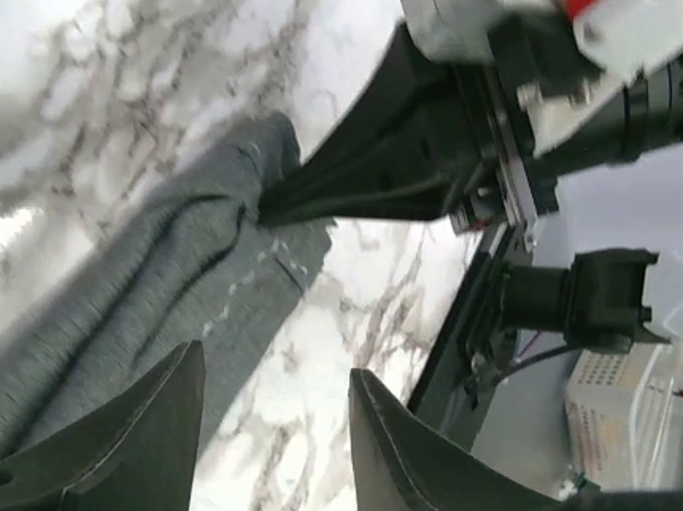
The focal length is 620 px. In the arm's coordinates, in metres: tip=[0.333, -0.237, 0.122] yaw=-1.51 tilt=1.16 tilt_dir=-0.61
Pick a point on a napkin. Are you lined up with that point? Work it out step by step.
Napkin: pixel (148, 305)
Where the gripper would land if it went straight down: (48, 347)
Error right in the image ≈ 0.040 m
Error up in the image ≈ 0.012 m
Image right, in the arm's axes = (cos(yaw), sin(yaw)) = (cos(-1.51), sin(-1.51)) = (0.061, -0.998)
Image up, in the arm's axes = (-sin(yaw), cos(yaw)) = (0.998, 0.061)
Move = error right × image right + error up × image up = 0.040 × (0.061, -0.998) + 0.012 × (0.998, 0.061) = (0.014, -0.039) m
Target = tip + move = (0.333, -0.237) + (0.014, -0.039) = (0.347, -0.276) m
Length of the move = √(0.014² + (-0.039)²) = 0.041 m
Lined up (within 0.02 m)? 0.041 ≥ 0.02, so no
